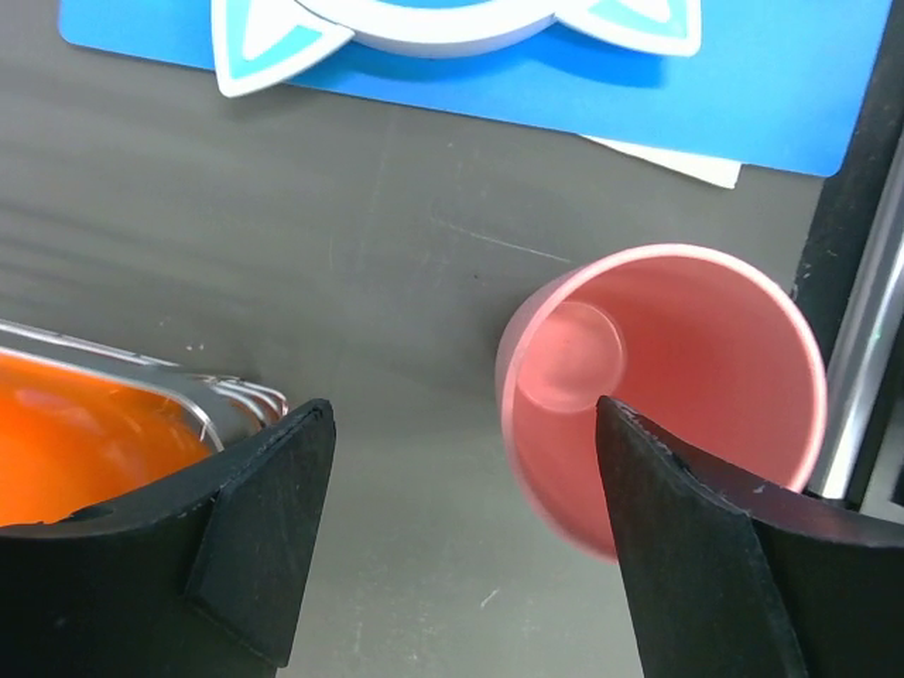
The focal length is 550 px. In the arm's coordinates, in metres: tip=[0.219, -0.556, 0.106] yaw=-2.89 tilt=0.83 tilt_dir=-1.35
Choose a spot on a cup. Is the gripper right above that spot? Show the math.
Cup: at (664, 396)
Where the gripper would land: (460, 377)
Gap right in the image ≈ 0.071 m
Gap up in the image ≈ -0.003 m
Image right, in the arm's axes = (cos(yaw), sin(yaw)) = (cos(-2.89), sin(-2.89)) = (-0.969, -0.249)
Image up, in the arm's axes = (-sin(yaw), cos(yaw)) = (0.249, -0.969)
Move = gap right × image right + gap up × image up = 0.071 × (-0.969, -0.249) + (-0.003) × (0.249, -0.969) = (-0.070, -0.015) m
Target = tip + move = (0.219, -0.556) + (-0.070, -0.015) = (0.149, -0.571) m
Length of the move = √((-0.070)² + (-0.015)²) = 0.072 m
Lined up (within 0.02 m)? 0.072 ≥ 0.02, so no
